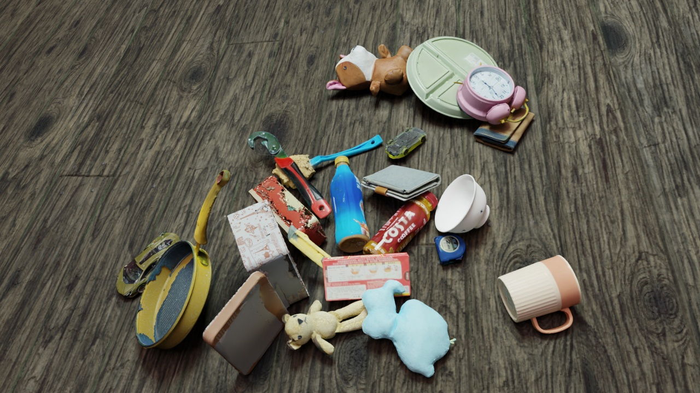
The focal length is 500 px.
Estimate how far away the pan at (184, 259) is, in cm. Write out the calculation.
Opposite edges: (223, 170), (154, 347)
Real size ≈ 33.7 cm
Apparent size = sqrt((223 - 154)^2 + (347 - 170)^2) = 190 px
Distance from the camera = focal length * real size / apparent size = 500 * 33.7 / 190 = 88.7 cm
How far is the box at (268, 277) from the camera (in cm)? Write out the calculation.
Opposite edges: (268, 204), (234, 368)
Real size ≈ 28.9 cm
Apparent size = sqrt((268 - 234)^2 + (368 - 204)^2) = 167 px
Distance from the camera = focal length * real size / apparent size = 500 * 28.9 / 167 = 86.5 cm
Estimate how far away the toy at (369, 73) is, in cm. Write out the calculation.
Opposite edges: (326, 84), (408, 88)
Real size ≈ 19.6 cm
Apparent size = sqrt((408 - 326)^2 + (88 - 84)^2) = 82 px
Distance from the camera = focal length * real size / apparent size = 500 * 19.6 / 82 = 119.5 cm
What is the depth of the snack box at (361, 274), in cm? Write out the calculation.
Opposite edges: (323, 280), (410, 273)
Real size ≈ 15.4 cm
Apparent size = sqrt((410 - 323)^2 + (280 - 273)^2) = 87 px
Distance from the camera = focal length * real size / apparent size = 500 * 15.4 / 87 = 88.5 cm
